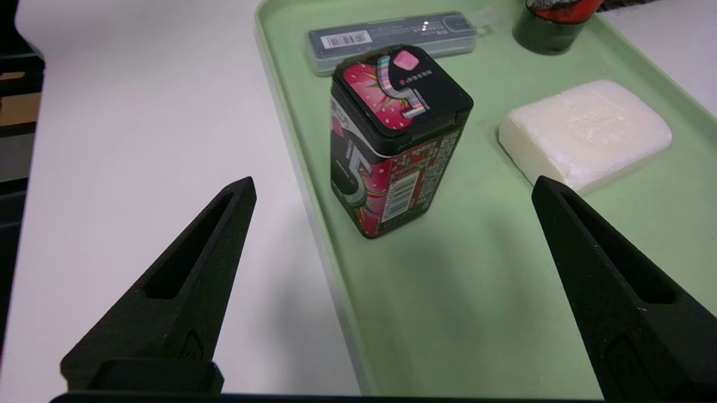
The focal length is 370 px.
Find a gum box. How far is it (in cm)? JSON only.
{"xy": [395, 139], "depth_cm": 12.4}
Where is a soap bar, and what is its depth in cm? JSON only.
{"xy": [585, 132], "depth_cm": 21.0}
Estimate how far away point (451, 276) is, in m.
0.186
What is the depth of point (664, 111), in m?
0.275
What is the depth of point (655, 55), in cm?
33.0
